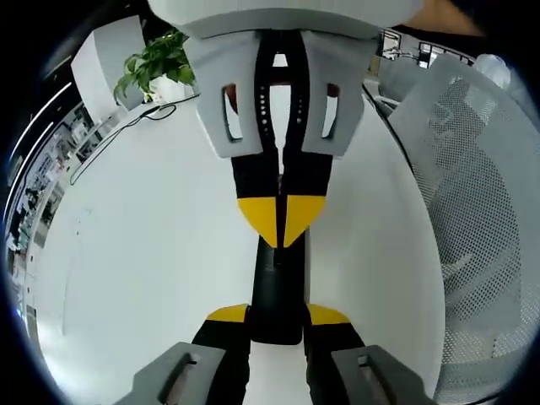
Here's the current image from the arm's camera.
the spot at pixel x=408, y=214 ↔ the spot at pixel x=343, y=177 distance (cm) ... 8.8
the spot at pixel x=343, y=177 vs the spot at pixel x=340, y=267 nearer camera ... spot at pixel x=340, y=267
farther from lens, the spot at pixel x=344, y=83 or the spot at pixel x=369, y=190 ... spot at pixel x=369, y=190
farther one between the spot at pixel x=169, y=175 and the spot at pixel x=408, y=214 ... spot at pixel x=169, y=175
spatial distance the spot at pixel x=369, y=190 to the spot at pixel x=344, y=83 (cm) ... 14.0
distance camera to the spot at pixel x=306, y=132 (cm) ... 8.6
the spot at pixel x=306, y=132 distance from the spot at pixel x=340, y=267 (cm) ... 11.0
